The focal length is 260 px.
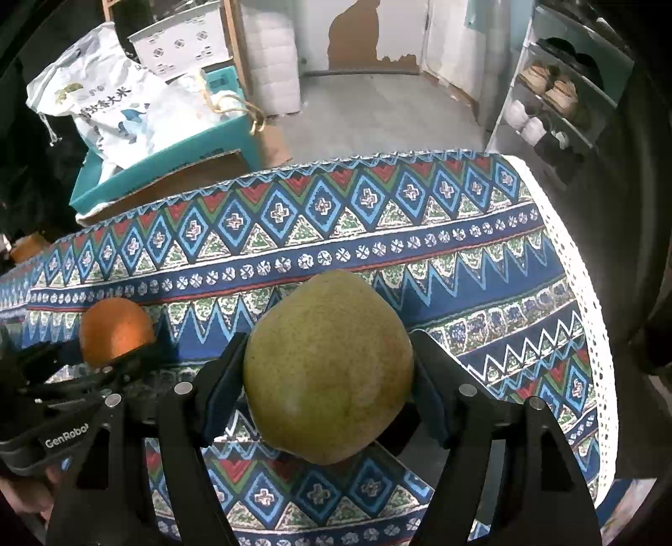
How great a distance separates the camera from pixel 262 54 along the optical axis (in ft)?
2.15

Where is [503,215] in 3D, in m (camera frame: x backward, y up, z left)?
(-0.189, 0.051, -0.161)

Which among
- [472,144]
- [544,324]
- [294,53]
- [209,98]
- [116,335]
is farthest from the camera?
[472,144]

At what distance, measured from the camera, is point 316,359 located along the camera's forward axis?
0.08m

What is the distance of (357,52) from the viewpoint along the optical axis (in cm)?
105.1

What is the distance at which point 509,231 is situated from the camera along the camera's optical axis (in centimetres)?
18.6

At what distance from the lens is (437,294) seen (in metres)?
0.18

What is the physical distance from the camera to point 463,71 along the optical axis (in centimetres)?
93.9

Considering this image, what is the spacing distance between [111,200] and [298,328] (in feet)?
1.43

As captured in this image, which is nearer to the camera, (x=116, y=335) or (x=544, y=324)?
(x=116, y=335)

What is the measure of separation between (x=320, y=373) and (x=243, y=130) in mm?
370

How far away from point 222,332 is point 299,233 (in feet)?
0.31

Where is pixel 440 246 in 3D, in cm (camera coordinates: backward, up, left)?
(-19.1, 2.0, -9.2)

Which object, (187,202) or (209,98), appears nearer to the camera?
(187,202)

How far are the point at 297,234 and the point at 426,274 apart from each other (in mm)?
102

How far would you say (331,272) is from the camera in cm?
11.3

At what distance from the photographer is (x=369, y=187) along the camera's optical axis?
0.20 metres

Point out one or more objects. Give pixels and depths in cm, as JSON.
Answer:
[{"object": "patterned worktop", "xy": [482, 269], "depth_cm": 18.0}]
